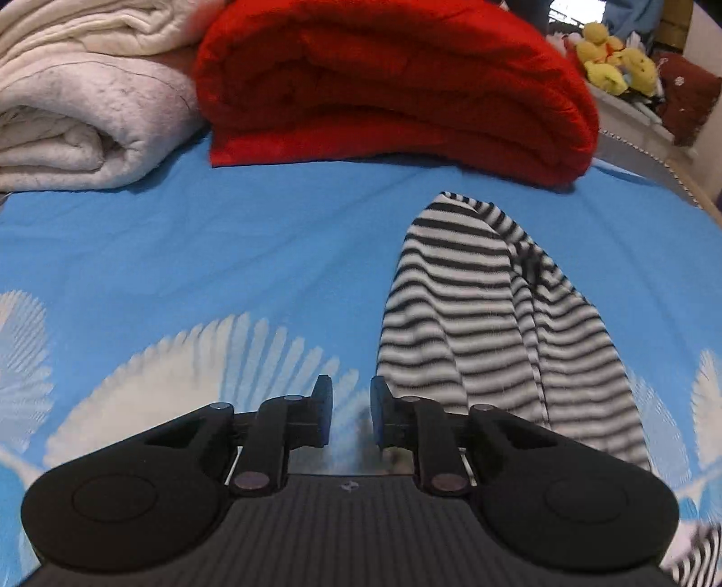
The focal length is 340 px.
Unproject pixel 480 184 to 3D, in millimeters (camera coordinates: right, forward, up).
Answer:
(170, 408, 157)

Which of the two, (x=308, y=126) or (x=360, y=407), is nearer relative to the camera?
(x=360, y=407)

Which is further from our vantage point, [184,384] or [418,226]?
[418,226]

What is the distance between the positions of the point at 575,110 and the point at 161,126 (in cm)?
51.5

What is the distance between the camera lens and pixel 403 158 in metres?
0.42

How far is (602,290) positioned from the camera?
0.31 meters

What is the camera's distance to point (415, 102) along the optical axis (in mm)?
336

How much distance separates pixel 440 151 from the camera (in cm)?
40.4

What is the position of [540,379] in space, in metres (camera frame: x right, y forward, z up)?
(0.149, 0.233, -0.061)

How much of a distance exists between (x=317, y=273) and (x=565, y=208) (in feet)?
1.23

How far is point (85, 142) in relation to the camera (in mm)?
306

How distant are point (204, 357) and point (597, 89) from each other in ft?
3.85

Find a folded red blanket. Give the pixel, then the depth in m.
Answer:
(397, 86), 0.317 m

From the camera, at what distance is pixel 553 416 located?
0.21 m

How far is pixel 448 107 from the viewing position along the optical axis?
13.31 inches

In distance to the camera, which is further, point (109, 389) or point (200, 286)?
point (200, 286)

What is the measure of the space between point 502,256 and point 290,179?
0.25 meters

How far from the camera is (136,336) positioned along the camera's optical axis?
228 millimetres
